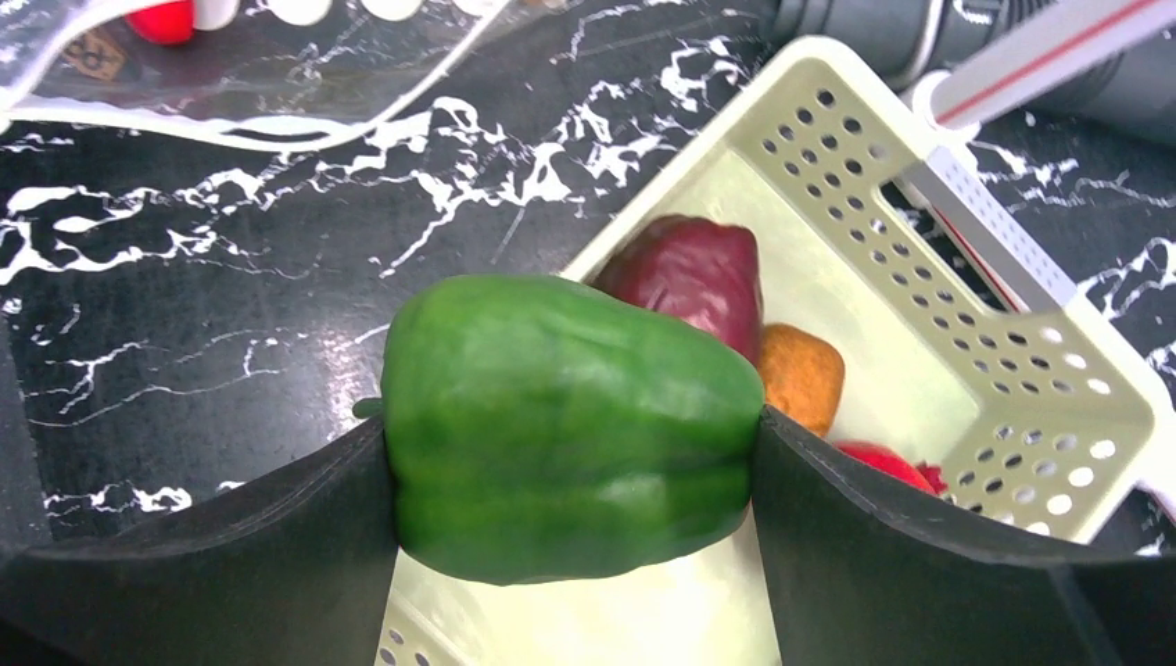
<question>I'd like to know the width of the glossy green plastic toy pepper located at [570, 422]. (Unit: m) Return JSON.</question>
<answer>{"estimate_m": 0.079}</answer>
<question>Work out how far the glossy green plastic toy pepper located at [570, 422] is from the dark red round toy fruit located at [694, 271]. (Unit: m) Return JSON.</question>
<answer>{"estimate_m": 0.115}</answer>
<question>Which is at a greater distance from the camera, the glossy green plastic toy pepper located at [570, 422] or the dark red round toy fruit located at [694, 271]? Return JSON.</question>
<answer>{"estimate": "dark red round toy fruit"}</answer>
